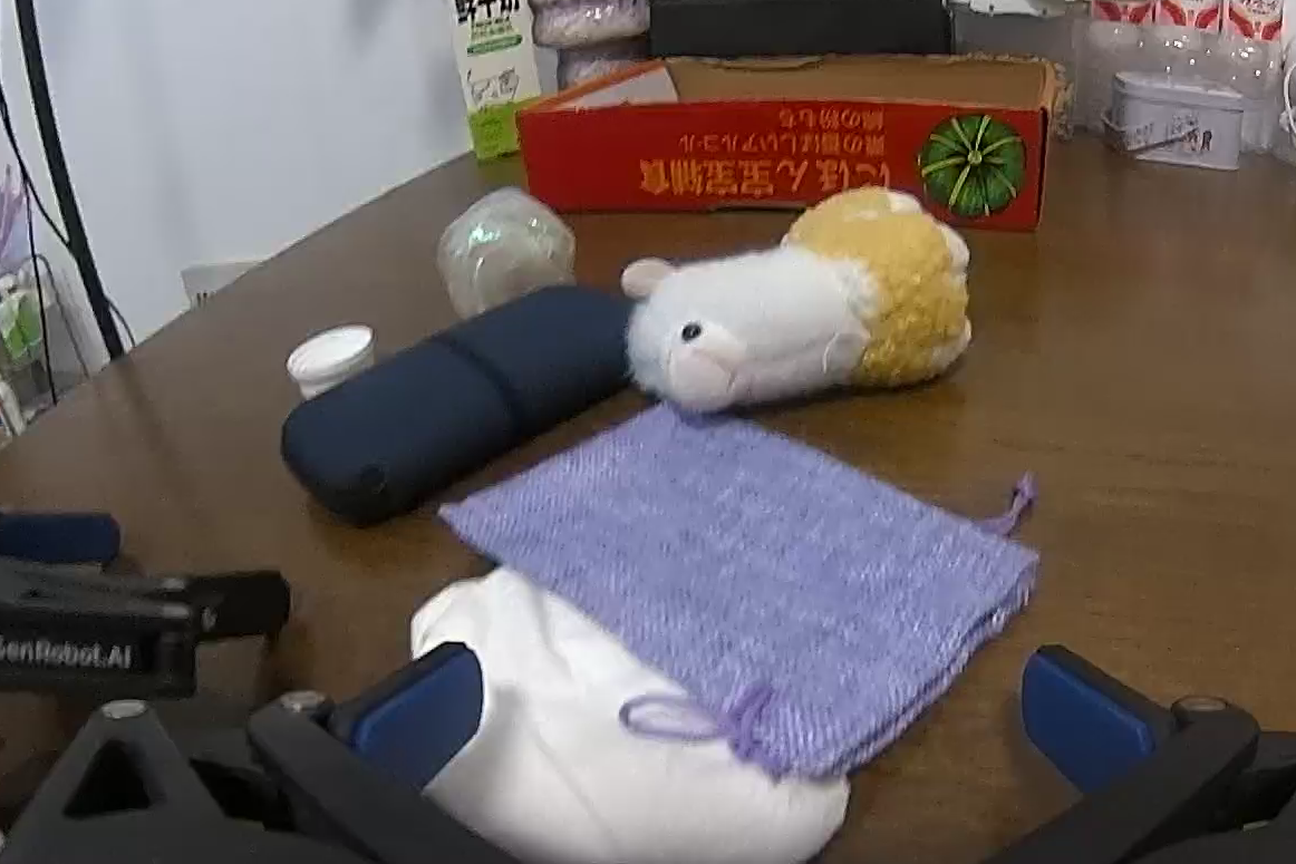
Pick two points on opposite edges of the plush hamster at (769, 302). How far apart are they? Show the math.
Real size ~ 11.6 cm
Endpoints: (630, 322), (966, 275)
Apparent size = sqrt((966 - 630)**2 + (322 - 275)**2) = 339 px
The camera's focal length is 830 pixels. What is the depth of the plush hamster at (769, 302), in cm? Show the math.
Distance = focal length * real size / apparent size = 830 * 11.6 / 339 = 28.4 cm
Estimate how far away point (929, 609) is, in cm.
19.2
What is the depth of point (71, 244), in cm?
67.2
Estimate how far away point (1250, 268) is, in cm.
39.1
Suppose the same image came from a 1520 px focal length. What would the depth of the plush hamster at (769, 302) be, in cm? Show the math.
Distance = focal length * real size / apparent size = 1520 * 11.6 / 339 = 52.0 cm
